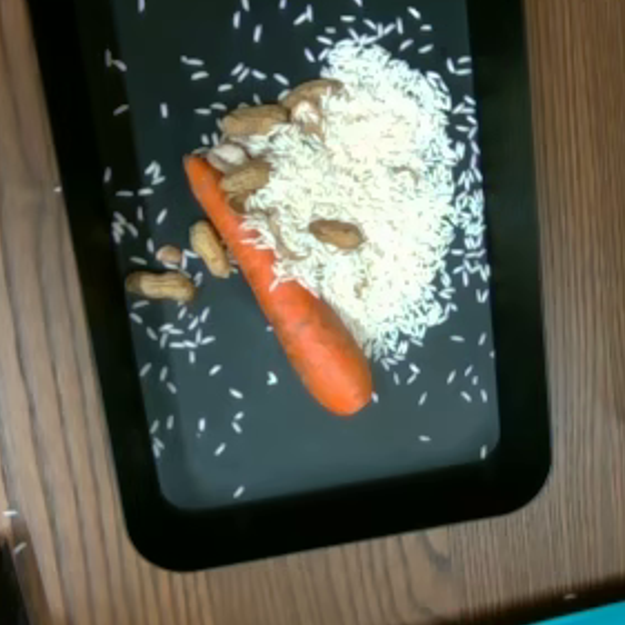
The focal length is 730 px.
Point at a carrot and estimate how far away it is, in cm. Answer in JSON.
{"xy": [325, 356], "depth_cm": 31.1}
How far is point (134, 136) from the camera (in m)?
0.30
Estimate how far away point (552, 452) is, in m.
0.36
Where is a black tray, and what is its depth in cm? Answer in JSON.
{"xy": [321, 479], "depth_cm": 34.5}
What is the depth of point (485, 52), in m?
0.32
